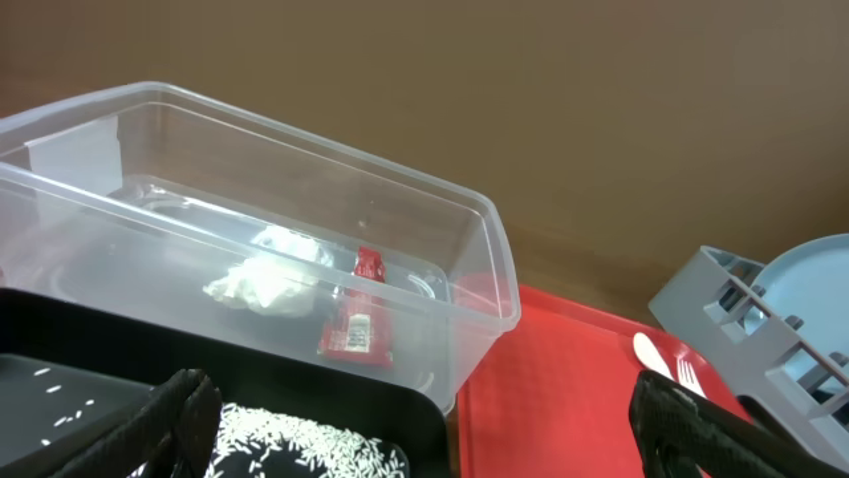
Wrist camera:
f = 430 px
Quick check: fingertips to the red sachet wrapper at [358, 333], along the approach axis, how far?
About 5.3 in along the axis.
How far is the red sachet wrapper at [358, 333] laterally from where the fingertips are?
Probably 1.6 in left.
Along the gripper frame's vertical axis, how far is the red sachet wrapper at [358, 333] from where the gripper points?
Move the gripper 3.6 in down.
